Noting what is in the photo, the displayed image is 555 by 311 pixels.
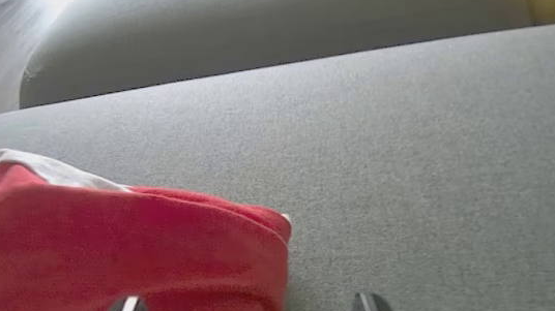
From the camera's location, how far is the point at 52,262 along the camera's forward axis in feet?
0.520

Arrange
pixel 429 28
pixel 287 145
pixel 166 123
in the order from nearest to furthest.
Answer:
pixel 287 145, pixel 166 123, pixel 429 28

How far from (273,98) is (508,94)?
13.0cm

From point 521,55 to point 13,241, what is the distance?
29.0cm

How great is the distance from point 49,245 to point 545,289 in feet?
0.555

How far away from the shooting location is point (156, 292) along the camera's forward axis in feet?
0.501

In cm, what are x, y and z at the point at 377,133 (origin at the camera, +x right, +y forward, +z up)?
(5.1, 27.3, 1.0)

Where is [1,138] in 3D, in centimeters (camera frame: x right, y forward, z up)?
(-19.5, 35.6, 1.2)

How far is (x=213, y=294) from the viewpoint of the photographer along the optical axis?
15.7cm

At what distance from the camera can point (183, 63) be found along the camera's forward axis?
55.4 centimetres

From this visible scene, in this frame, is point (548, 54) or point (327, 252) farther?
point (548, 54)

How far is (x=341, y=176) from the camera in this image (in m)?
0.248

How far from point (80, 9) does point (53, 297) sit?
0.564 meters

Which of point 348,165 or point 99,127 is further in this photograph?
point 99,127

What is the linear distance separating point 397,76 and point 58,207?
0.221 metres

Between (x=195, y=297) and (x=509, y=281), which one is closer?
(x=195, y=297)

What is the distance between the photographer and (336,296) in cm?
19.1

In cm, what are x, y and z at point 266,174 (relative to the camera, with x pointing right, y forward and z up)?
(-0.5, 25.9, -1.0)

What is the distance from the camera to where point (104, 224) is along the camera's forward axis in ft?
0.538

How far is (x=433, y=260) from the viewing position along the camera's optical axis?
0.197 metres

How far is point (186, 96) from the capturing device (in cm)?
35.4

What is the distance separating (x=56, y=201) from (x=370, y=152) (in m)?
0.152

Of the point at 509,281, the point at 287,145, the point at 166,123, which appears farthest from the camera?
the point at 166,123
